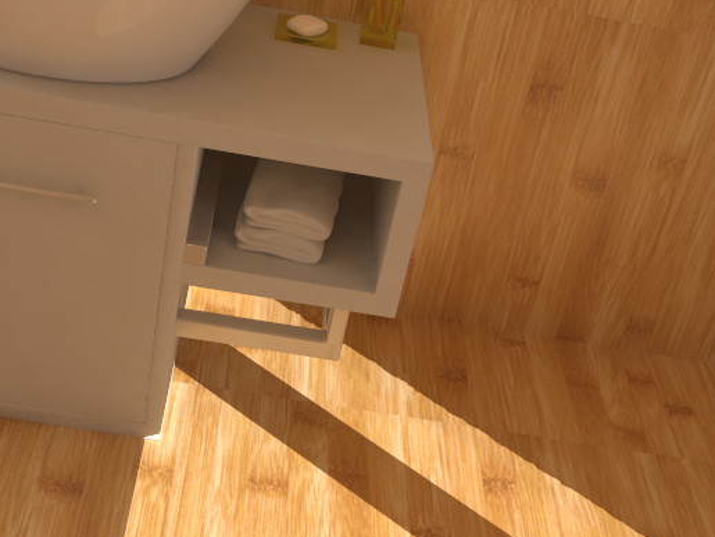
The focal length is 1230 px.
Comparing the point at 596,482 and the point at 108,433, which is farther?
the point at 596,482

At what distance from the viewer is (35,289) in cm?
183

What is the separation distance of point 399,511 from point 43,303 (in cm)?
64

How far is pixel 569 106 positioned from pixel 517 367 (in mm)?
505

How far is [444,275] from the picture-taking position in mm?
2410

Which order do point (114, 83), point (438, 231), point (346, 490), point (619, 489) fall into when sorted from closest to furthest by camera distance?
point (114, 83)
point (346, 490)
point (619, 489)
point (438, 231)

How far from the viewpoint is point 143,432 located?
1975mm

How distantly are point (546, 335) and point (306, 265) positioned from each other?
0.78 meters

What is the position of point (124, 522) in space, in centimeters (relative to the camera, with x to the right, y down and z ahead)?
(-35, 38, 181)

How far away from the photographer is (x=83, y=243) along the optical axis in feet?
5.89

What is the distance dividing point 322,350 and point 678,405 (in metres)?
0.81

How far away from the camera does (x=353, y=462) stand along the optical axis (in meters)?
2.03

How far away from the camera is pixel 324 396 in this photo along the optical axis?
7.14ft

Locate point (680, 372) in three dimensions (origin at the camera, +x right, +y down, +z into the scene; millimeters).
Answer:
(647, 209, 2470)

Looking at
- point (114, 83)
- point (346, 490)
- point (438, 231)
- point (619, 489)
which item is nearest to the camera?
point (114, 83)

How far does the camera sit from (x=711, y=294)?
244cm

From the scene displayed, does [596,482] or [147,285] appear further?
[596,482]

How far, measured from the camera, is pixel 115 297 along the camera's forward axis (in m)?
1.84

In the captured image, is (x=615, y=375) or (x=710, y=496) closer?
(x=710, y=496)

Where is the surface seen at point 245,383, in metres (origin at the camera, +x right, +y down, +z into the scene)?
(-0.20, 0.20, 2.16)

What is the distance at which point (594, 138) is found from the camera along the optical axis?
226 cm

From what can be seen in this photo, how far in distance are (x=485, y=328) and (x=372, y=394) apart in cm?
37

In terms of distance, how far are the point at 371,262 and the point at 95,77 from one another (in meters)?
0.50
